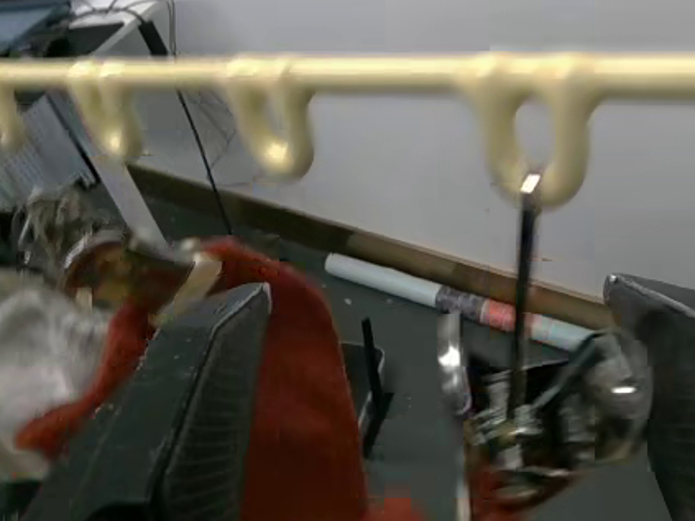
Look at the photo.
The estimated depth of the spot at pixel (625, 387) from the camera is 8.7 cm.
Comparing the spot at pixel (469, 263) with the spot at pixel (566, 457), the object at greater depth is the spot at pixel (469, 263).
Looking through the camera, the spot at pixel (631, 319) is about 9.2 cm away.
The segment joining the spot at pixel (684, 391) and the spot at pixel (566, 457) has a length of 2.3 cm.
Relative to the camera, the spot at pixel (684, 391) sits at a depth of 7.8 cm.
The camera depth at the spot at pixel (434, 306) is 117.2 cm.
In this image, the depth of the spot at pixel (197, 461) is roughly 7.0 cm.
